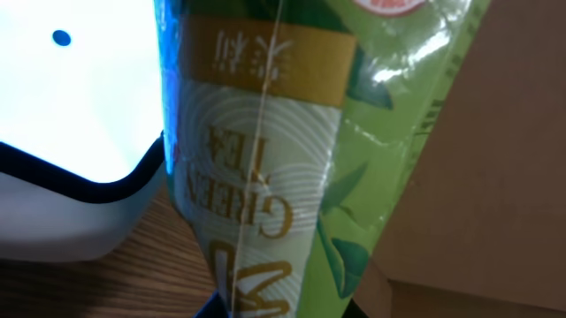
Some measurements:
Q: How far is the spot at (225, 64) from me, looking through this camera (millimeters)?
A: around 57mm
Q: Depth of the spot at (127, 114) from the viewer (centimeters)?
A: around 9.3cm
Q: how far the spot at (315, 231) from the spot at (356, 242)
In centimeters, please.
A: around 1.1cm
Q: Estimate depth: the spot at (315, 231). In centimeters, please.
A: around 6.3cm
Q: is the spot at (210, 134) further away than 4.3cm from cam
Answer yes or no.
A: yes
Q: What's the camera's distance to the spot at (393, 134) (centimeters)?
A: around 6.2cm
